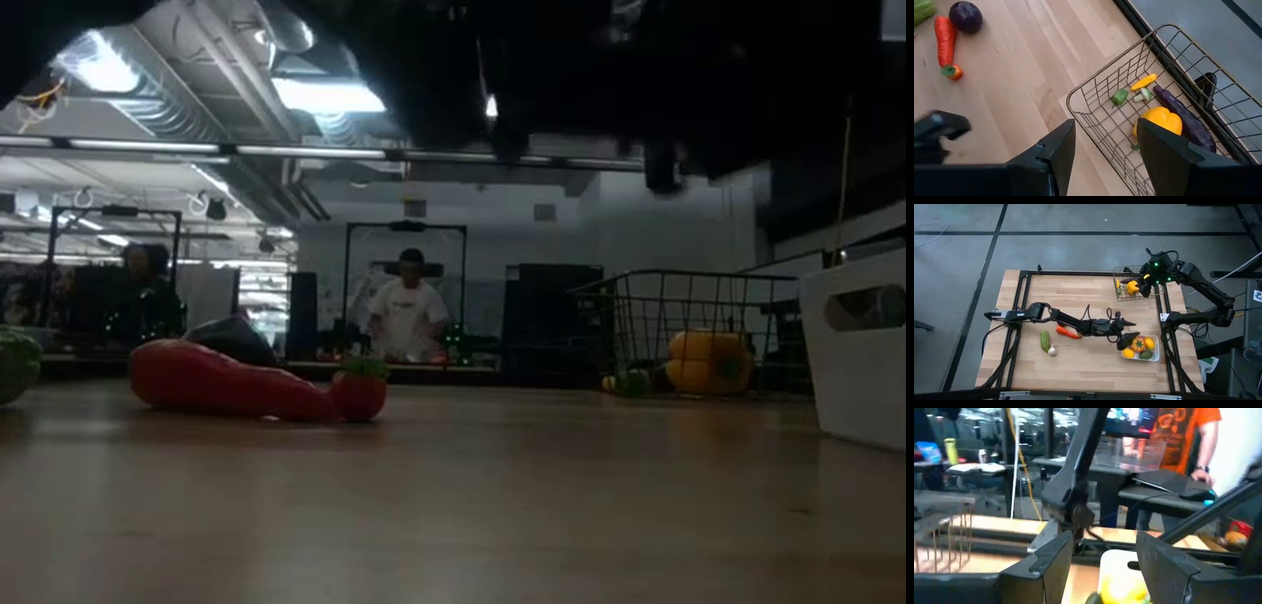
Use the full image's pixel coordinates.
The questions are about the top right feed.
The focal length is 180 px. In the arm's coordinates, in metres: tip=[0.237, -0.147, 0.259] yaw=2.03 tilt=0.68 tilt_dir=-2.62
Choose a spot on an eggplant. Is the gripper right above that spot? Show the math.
Eggplant: pixel (1184, 119)
Going straight down, the gripper lands at: (1098, 148)
Gap right in the picture ≈ 0.159 m
Gap up in the picture ≈ 0.049 m
Picture right, in the arm's axes = (cos(yaw), sin(yaw)) = (cos(2.03), sin(2.03)) = (-0.443, 0.896)
Picture up, in the arm's axes = (-sin(yaw), cos(yaw)) = (-0.896, -0.443)
Move = gap right × picture right + gap up × picture up = 0.159 × (-0.443, 0.896) + 0.049 × (-0.896, -0.443) = (-0.114, 0.121) m
Target = tip + move = (0.237, -0.147) + (-0.114, 0.121) = (0.123, -0.026) m
Length of the move = √((-0.114)² + 0.121²) = 0.166 m
Lined up (within 0.02 m)? 0.166 ≥ 0.02, so no
